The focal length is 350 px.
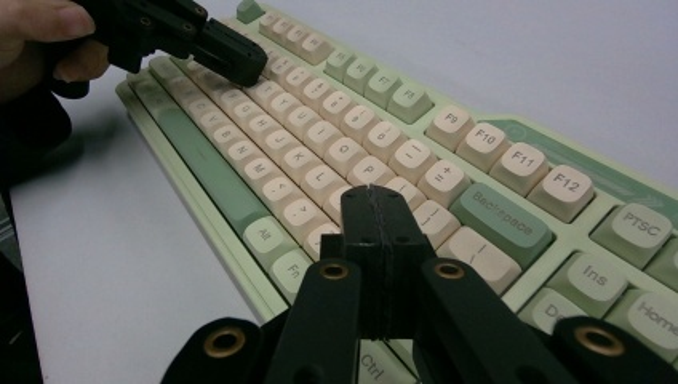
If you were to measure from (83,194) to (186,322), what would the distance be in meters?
0.132

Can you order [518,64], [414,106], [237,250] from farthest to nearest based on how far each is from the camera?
[518,64], [414,106], [237,250]

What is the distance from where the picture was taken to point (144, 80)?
252mm

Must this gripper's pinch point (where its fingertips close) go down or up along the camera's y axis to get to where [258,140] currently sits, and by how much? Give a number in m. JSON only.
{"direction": "up", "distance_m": 0.035}

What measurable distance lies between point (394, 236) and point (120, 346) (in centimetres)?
15.6

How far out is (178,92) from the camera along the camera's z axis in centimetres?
23.4

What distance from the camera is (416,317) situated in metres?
0.073

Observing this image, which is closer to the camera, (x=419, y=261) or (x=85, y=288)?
(x=419, y=261)

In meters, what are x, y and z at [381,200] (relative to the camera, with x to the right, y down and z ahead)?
(0.012, 0.002, 0.094)

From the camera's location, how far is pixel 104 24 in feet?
0.605

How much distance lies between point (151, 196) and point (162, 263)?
54 mm

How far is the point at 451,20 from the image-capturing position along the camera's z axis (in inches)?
11.46

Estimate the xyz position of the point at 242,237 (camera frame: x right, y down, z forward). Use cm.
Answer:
(-4.4, 2.1, 15.9)

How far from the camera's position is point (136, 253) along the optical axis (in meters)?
0.193

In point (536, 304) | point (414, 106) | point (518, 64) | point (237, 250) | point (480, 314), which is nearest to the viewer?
point (480, 314)

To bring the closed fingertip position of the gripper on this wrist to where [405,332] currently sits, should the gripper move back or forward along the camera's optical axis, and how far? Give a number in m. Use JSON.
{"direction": "back", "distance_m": 0.036}

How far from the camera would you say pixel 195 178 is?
0.192m

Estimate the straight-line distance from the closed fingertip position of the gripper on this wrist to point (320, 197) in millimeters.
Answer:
53

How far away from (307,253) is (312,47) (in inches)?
5.67

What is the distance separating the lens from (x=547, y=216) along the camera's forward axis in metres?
0.138

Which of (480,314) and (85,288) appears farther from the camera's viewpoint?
(85,288)

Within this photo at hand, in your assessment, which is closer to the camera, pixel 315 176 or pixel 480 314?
pixel 480 314

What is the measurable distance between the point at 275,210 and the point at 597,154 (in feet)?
0.477

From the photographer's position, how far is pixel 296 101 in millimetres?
204

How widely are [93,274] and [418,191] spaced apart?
179 millimetres

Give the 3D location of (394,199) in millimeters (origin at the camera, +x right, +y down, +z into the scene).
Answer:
(15, 2, 95)

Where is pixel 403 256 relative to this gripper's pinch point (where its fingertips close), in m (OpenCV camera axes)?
(0.005, 0.007, -0.039)
